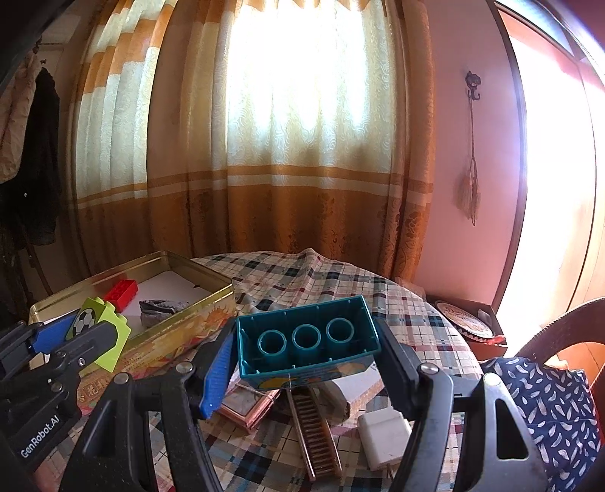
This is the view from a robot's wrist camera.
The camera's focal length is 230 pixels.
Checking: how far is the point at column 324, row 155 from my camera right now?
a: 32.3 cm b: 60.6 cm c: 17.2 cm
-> b
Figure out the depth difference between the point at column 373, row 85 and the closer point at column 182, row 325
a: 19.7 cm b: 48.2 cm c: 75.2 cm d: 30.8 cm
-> d
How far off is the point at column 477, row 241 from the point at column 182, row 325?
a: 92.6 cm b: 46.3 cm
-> a
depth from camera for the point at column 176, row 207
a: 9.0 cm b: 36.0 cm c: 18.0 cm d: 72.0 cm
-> d
